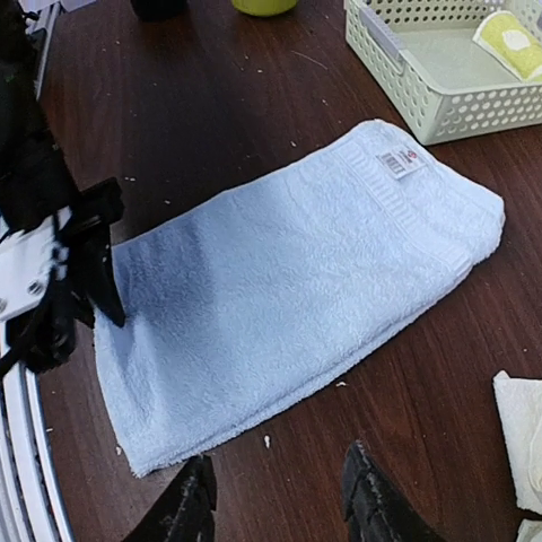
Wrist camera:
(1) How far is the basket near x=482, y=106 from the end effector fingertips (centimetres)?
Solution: 34.9
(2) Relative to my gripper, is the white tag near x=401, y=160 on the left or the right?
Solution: right
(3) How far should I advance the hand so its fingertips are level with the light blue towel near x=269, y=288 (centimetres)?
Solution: 20.8
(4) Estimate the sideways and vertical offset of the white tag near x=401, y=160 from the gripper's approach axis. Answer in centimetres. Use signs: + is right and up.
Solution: [11.3, 4.6]
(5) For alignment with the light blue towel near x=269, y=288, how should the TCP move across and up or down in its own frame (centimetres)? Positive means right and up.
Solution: [-0.5, -4.8]
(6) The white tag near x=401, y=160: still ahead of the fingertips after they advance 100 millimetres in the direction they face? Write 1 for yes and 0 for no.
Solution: 1
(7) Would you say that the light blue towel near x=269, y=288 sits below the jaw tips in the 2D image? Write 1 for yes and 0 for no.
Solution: 0
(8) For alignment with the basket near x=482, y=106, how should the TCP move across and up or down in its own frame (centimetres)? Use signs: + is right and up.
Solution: [19.2, 10.6]
